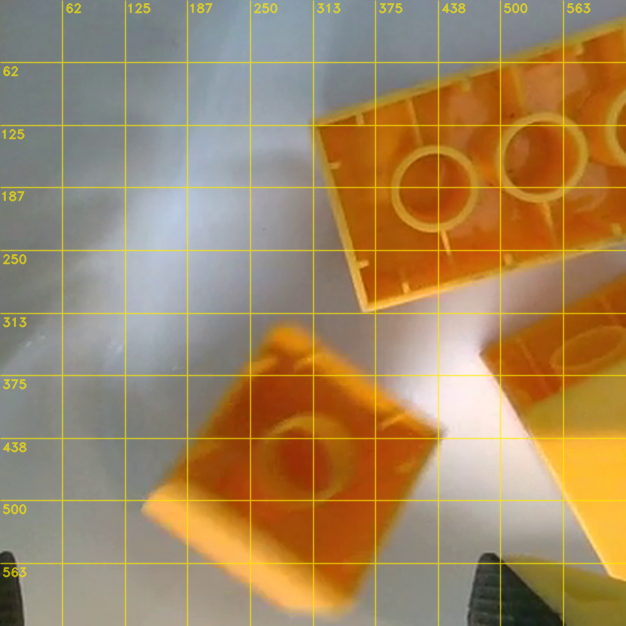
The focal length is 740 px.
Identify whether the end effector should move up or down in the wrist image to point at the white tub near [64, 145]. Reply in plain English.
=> Direction: up.
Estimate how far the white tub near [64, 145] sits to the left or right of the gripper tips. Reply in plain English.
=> Close to 3.4 cm to the left.
